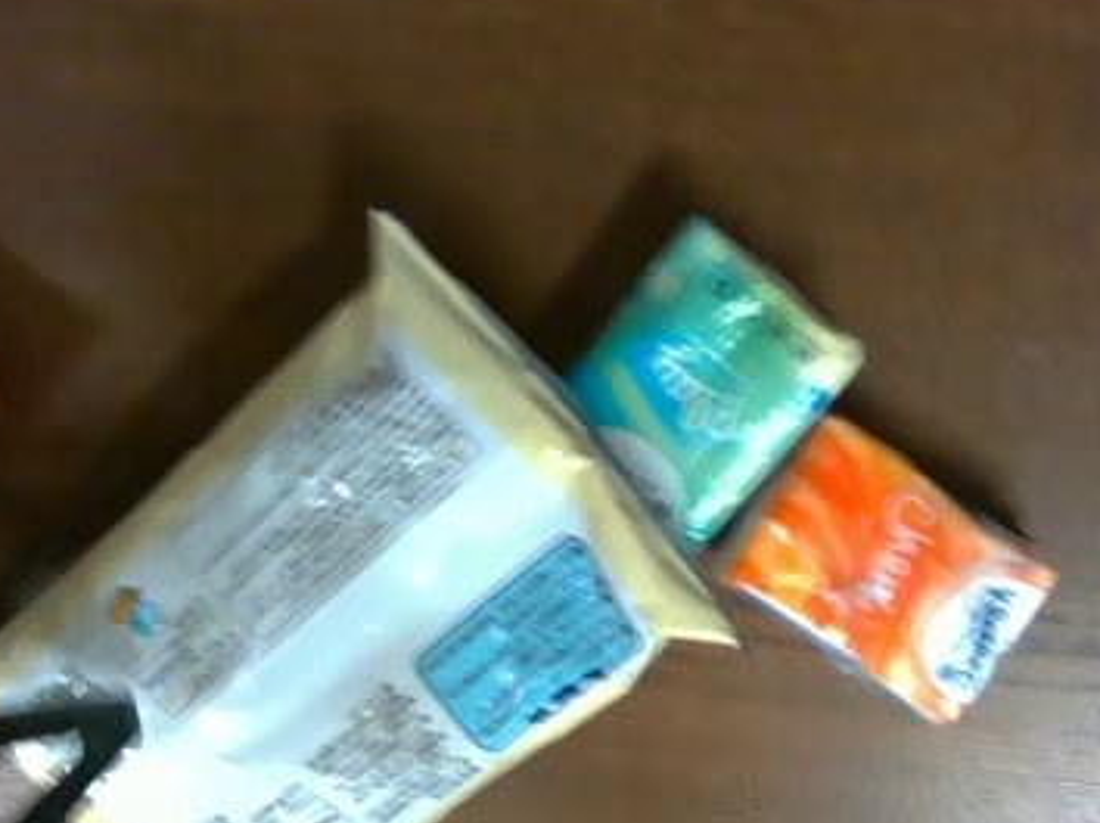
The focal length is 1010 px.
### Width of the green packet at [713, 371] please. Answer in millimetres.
Close to 53mm.

